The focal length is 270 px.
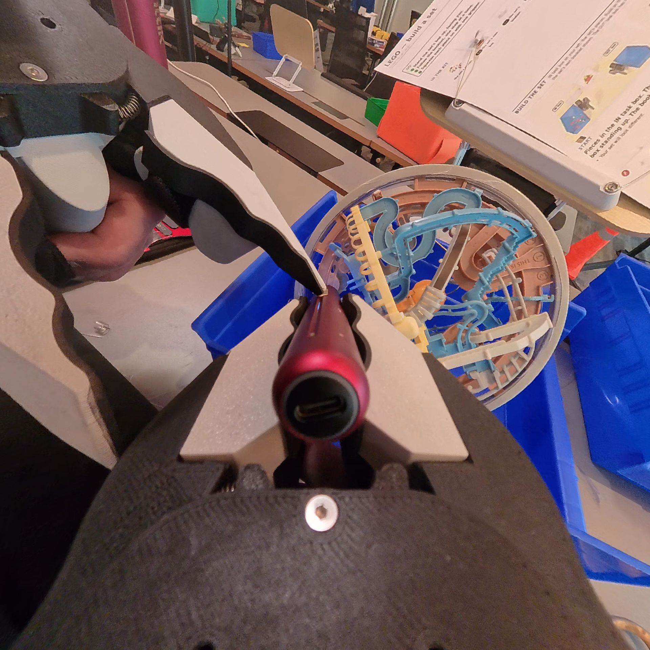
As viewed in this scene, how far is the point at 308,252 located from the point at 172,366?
0.154 metres

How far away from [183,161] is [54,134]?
4.2cm

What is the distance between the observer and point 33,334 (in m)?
0.068

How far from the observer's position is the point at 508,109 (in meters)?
0.307

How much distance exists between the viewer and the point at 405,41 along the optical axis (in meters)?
0.377

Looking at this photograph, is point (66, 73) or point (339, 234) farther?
point (339, 234)

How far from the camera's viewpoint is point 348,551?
1.76 inches

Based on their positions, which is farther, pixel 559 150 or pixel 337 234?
pixel 559 150

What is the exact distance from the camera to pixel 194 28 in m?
1.999

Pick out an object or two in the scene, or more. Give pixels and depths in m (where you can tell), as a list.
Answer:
- charging port (320, 407): 0.057 m
- round multicoloured plastic maze ball (457, 281)

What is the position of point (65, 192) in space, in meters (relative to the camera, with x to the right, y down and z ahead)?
(-0.099, -0.051, 0.104)

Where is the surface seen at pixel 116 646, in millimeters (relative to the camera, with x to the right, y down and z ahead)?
(-28, 43, 36)

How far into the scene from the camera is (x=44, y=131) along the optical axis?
0.311ft

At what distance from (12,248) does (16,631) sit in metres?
0.184

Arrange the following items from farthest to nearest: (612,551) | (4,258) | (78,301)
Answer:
(78,301)
(612,551)
(4,258)

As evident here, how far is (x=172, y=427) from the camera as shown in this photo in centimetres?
6.8

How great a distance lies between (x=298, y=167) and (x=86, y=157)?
49.8cm

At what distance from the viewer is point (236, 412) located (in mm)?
72
